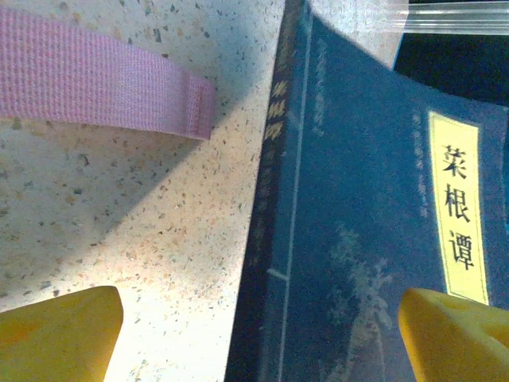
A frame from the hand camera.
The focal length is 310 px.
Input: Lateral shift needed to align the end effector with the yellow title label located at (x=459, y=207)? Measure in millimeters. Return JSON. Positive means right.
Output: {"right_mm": 95}
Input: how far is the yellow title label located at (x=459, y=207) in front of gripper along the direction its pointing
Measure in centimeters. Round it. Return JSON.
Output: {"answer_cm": 6}
